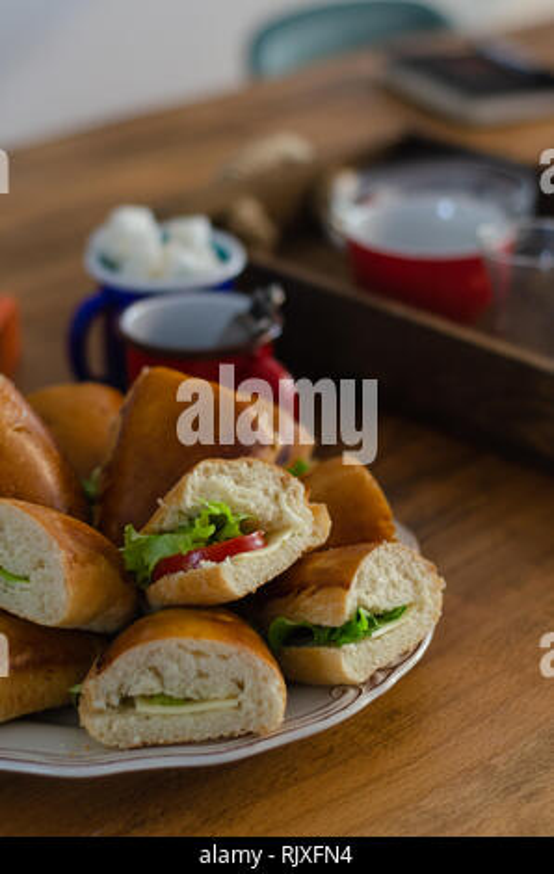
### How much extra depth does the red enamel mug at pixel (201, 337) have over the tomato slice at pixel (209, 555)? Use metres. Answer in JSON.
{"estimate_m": 0.232}

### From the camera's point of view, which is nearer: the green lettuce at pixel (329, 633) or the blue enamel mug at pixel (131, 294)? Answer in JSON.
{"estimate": "green lettuce"}

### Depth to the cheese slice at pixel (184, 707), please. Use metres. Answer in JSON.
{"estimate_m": 0.718}

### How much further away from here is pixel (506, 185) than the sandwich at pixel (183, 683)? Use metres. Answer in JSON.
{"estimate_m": 0.511}

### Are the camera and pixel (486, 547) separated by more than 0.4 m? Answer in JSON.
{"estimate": true}

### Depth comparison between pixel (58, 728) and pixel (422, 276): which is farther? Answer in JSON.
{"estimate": "pixel (422, 276)"}

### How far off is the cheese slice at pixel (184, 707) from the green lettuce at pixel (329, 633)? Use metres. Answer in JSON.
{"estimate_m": 0.066}

